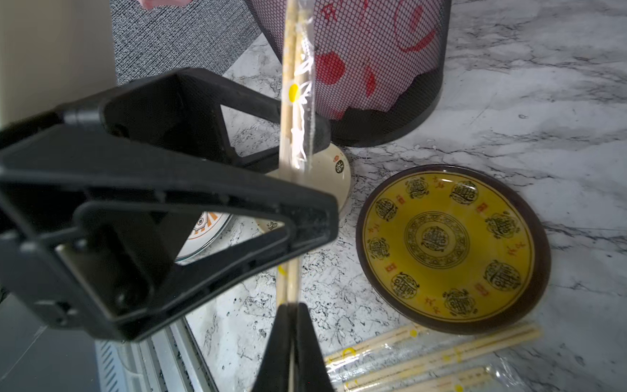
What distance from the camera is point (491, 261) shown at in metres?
0.231

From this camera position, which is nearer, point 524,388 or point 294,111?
point 294,111

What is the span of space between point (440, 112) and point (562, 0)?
21.8cm

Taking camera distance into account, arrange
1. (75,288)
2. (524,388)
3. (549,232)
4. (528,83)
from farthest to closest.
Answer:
(528,83) > (549,232) > (524,388) > (75,288)

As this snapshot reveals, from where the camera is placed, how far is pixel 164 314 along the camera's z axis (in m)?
0.084

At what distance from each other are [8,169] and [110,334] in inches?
2.19

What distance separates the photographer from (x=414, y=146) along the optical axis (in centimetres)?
32.0

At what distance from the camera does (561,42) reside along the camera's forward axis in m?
0.314

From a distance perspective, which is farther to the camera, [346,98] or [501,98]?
[501,98]

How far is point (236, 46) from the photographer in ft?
2.335

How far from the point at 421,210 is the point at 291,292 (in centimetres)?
22.4

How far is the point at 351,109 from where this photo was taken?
30.2cm

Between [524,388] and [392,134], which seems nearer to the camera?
[524,388]

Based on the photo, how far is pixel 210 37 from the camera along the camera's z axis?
0.651 m

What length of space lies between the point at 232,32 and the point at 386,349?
809mm

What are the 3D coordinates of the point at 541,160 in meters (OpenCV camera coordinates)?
(0.227, -0.034, 0.261)

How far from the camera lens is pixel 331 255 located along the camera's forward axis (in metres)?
0.292

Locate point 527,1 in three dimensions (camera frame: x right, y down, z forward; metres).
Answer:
(0.310, -0.264, 0.363)

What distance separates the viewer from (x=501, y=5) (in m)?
0.378

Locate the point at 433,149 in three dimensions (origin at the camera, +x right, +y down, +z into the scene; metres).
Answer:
(0.147, -0.055, 0.309)

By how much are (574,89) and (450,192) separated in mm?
172

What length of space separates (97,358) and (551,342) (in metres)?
0.532

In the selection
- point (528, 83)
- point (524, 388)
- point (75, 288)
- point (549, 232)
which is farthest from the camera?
point (528, 83)
